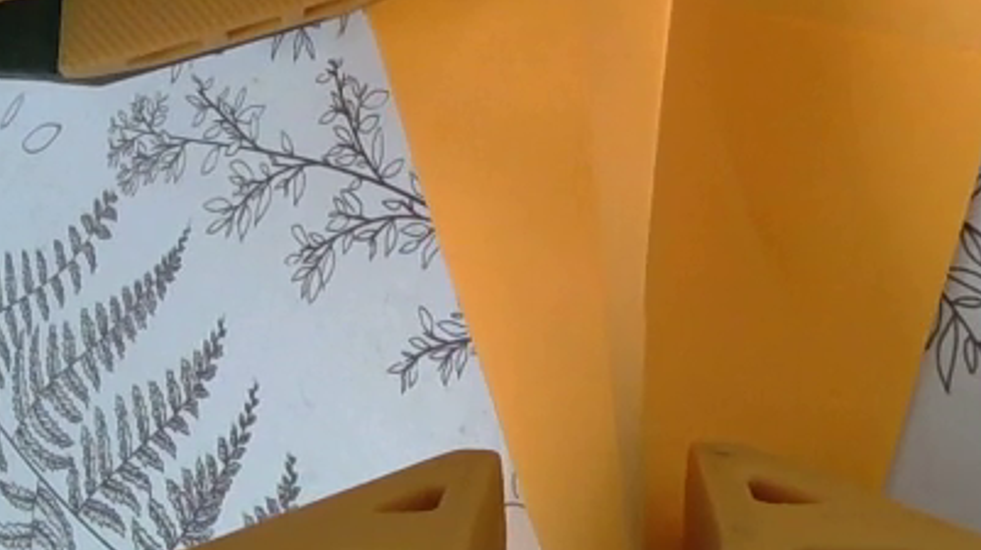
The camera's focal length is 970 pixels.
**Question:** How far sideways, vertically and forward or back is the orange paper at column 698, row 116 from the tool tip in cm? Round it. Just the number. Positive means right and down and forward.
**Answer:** (1, -3, 3)

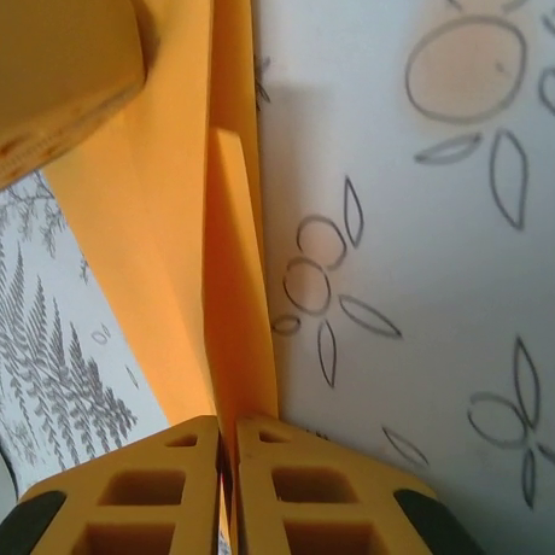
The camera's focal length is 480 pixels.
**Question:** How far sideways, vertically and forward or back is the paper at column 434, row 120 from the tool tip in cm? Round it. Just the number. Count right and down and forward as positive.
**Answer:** (2, -6, -1)

